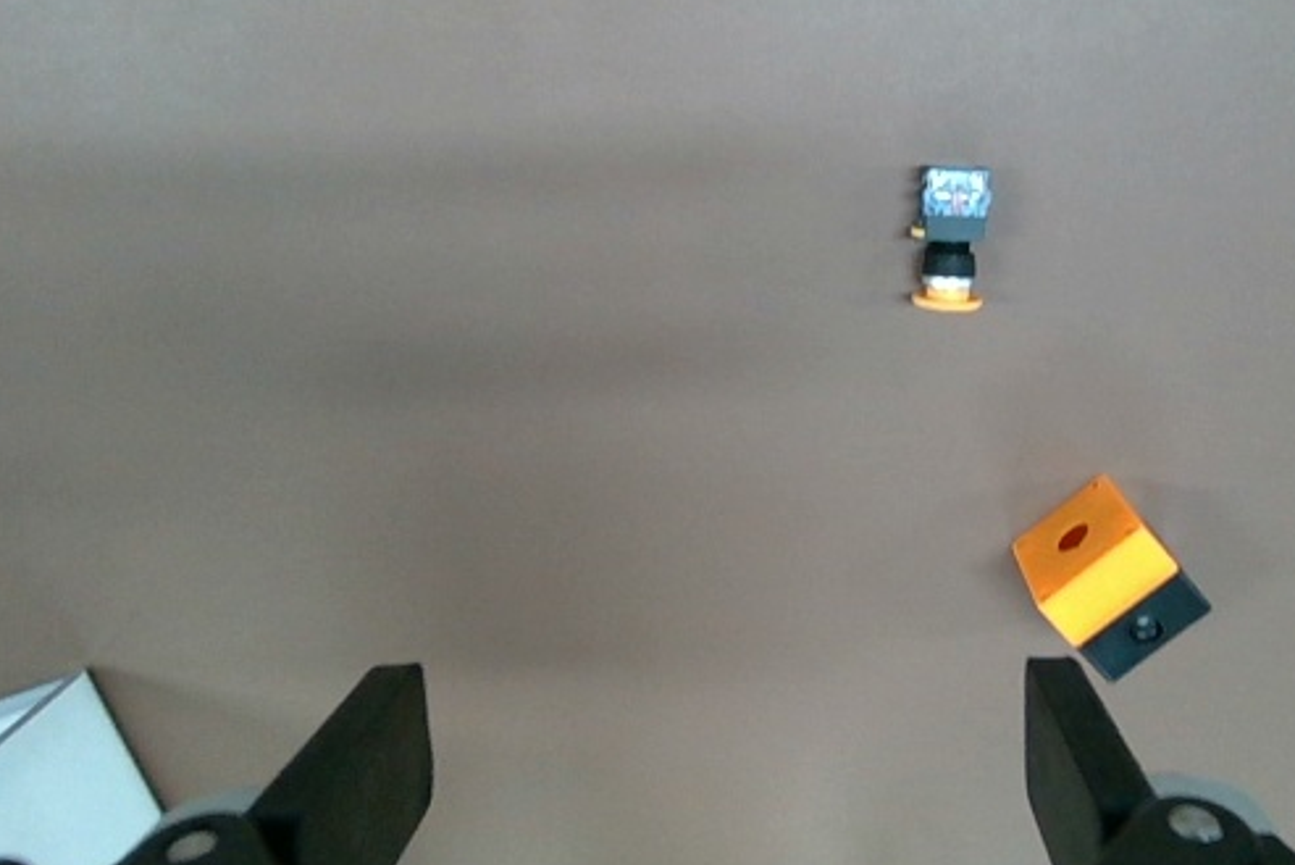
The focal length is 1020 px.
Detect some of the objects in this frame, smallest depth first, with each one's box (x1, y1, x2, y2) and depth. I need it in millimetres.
orange and black block: [1011, 476, 1211, 681], 540 mm
small toy figure: [911, 166, 993, 313], 543 mm

